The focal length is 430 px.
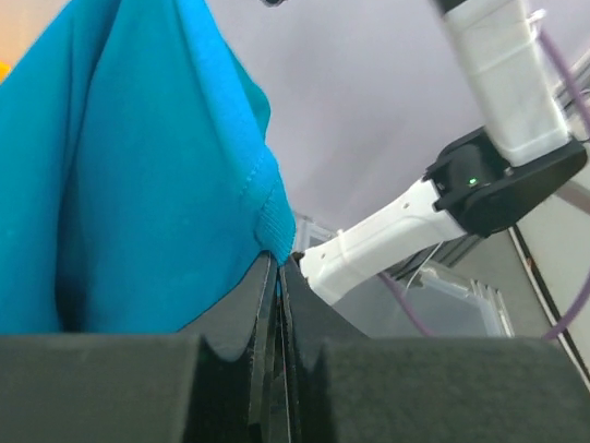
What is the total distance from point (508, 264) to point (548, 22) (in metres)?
2.309

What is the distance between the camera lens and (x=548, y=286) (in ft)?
8.186

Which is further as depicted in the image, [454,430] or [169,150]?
[169,150]

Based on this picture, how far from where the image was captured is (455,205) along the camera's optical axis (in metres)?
0.432

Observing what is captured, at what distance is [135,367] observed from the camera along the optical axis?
1.22 inches

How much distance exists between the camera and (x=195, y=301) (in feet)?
0.510

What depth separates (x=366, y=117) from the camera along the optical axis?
2.372 feet

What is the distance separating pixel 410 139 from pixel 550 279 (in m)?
2.213

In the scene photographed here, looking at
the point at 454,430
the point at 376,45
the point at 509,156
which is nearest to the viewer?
the point at 454,430

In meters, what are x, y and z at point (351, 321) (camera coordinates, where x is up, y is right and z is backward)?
(-0.171, 0.097, -0.743)

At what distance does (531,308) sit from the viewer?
7.983 feet

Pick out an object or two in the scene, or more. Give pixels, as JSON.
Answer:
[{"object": "fabric", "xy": [136, 163]}]

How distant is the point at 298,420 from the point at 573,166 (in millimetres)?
404

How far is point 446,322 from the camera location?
854 millimetres

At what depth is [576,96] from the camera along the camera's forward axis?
1.382 ft

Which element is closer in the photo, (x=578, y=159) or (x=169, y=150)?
(x=169, y=150)

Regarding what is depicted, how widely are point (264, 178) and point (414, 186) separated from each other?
0.368 m

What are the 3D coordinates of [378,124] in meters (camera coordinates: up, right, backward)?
(0.164, 0.142, -0.729)
